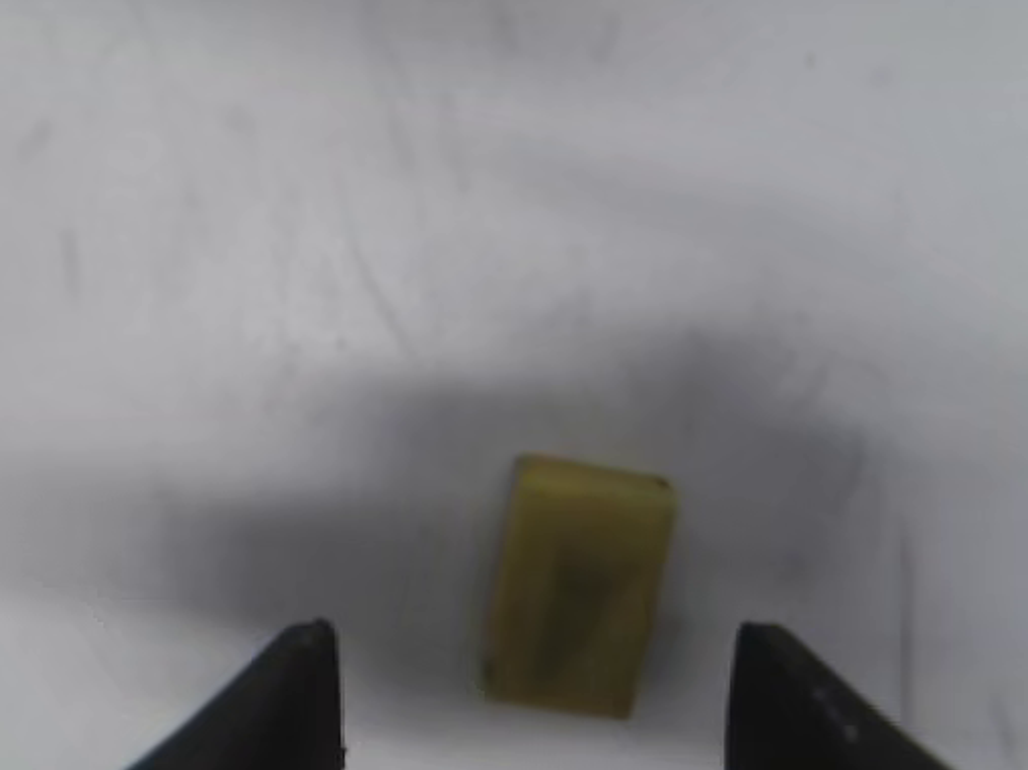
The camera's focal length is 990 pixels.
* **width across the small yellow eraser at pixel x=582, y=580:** 2 centimeters.
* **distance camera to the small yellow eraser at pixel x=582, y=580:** 13 centimeters.
